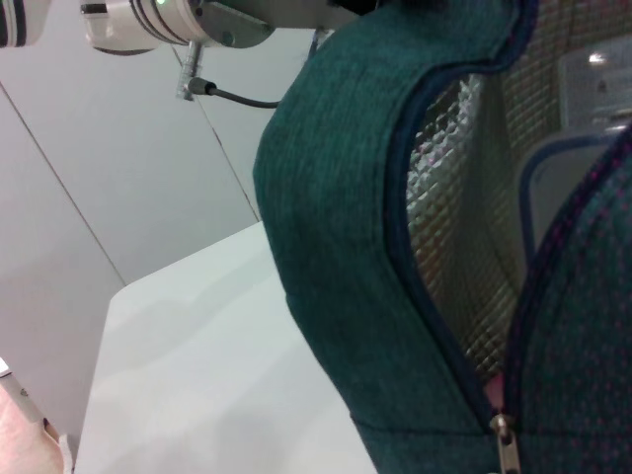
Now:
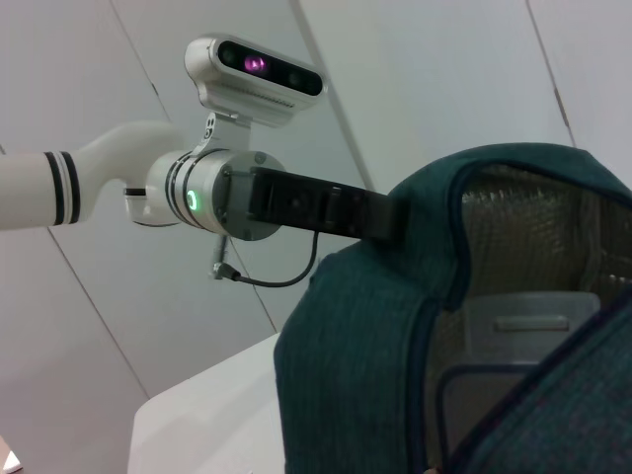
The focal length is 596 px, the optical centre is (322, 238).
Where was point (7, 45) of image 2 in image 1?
out of view
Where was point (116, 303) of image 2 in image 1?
[99, 205]
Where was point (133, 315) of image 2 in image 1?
[118, 218]
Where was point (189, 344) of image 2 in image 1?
[177, 249]
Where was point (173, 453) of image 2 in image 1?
[146, 336]
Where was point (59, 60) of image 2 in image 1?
out of view
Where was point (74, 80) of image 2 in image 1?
out of view
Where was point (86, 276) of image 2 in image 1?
[66, 176]
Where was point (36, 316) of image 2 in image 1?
[15, 217]
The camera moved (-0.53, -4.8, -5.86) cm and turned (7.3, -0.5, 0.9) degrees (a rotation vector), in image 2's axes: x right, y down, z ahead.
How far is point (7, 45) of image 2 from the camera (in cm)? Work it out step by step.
In image 1: out of view, so can't triangulate
Depth ≈ 128.9 cm
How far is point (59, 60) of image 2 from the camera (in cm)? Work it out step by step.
In image 1: out of view, so can't triangulate
Depth ≈ 131.4 cm
